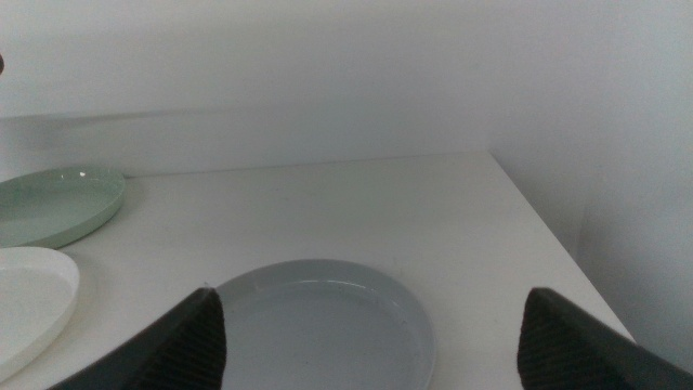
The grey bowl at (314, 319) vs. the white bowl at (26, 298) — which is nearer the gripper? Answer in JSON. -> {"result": "grey bowl"}
